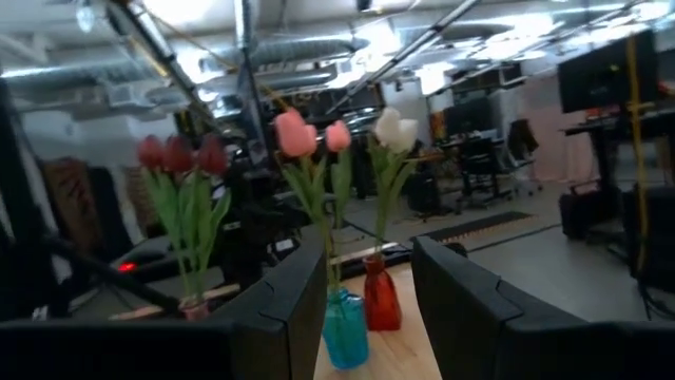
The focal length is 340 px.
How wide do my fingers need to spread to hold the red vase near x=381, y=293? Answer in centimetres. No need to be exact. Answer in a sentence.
Width-wise, the red vase near x=381, y=293 comes in at 5 centimeters.

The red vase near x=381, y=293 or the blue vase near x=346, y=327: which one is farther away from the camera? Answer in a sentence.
Given the red vase near x=381, y=293 and the blue vase near x=346, y=327, the farther one from the lens is the red vase.

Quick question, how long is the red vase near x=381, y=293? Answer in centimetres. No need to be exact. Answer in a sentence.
At full length, the red vase near x=381, y=293 measures close to 12 centimeters.

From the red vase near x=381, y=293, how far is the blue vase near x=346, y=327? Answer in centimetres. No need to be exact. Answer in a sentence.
From the red vase near x=381, y=293 to the blue vase near x=346, y=327 it is 10 centimeters.

